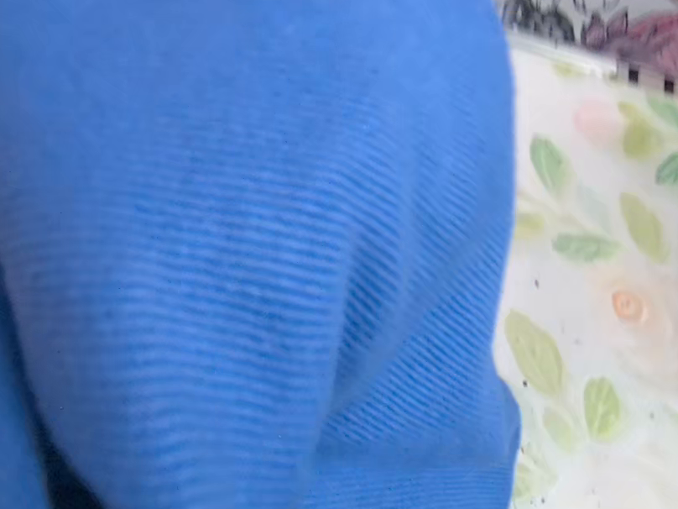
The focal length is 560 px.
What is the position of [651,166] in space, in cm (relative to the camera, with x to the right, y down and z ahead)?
(24.0, -7.1, 50.7)

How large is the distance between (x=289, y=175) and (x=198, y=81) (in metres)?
0.01

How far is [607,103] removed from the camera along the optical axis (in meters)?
0.53

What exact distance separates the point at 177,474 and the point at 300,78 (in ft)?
0.14

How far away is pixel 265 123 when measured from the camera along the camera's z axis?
63 mm

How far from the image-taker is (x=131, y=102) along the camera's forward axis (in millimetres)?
57

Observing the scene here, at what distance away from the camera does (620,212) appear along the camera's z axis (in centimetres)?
48.5

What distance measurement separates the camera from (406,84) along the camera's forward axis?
0.263 ft

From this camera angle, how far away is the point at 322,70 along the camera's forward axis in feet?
0.23

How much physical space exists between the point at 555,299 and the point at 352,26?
0.40 metres

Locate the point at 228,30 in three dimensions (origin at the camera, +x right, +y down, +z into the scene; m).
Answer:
(-0.013, -0.026, 0.065)

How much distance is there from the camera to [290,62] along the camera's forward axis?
68mm

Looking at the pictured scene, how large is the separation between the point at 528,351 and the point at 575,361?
0.03 m

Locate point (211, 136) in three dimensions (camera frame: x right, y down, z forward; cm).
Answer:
(-1.4, -1.2, 6.0)

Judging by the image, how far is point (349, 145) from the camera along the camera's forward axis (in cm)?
6.8

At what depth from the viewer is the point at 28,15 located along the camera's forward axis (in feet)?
0.18

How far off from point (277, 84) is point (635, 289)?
1.469 feet
